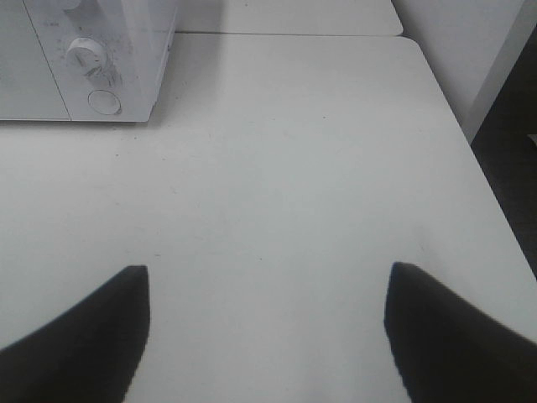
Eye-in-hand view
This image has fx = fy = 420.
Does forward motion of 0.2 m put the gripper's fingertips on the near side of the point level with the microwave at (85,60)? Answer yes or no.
yes
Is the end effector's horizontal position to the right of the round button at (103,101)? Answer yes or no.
yes
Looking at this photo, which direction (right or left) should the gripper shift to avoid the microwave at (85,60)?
right
